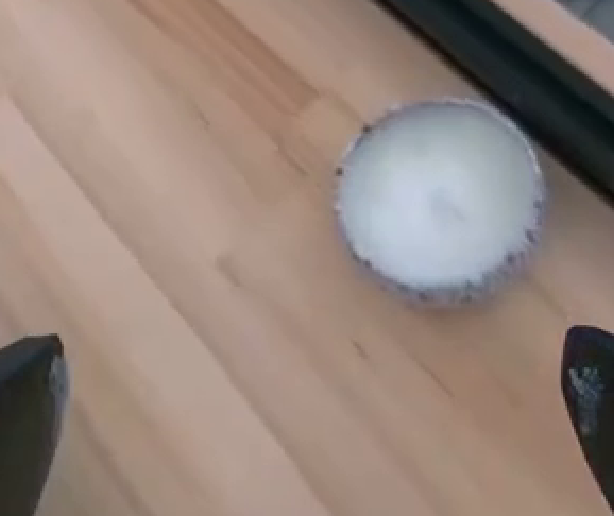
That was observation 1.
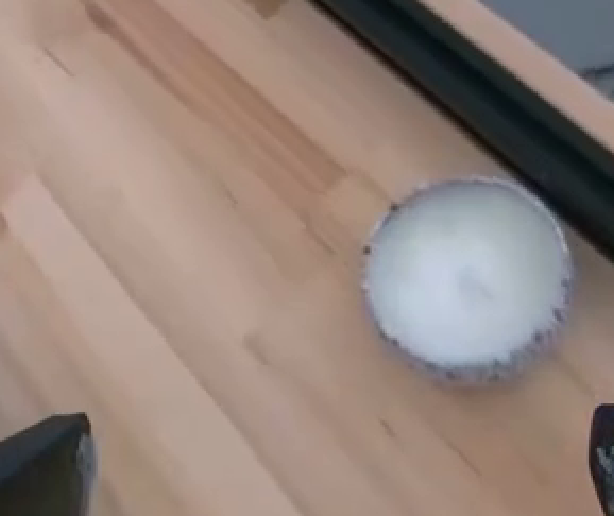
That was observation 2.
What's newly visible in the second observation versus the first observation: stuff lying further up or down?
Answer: Up
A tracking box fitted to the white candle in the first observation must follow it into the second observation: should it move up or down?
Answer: Down
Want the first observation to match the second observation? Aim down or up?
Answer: Up
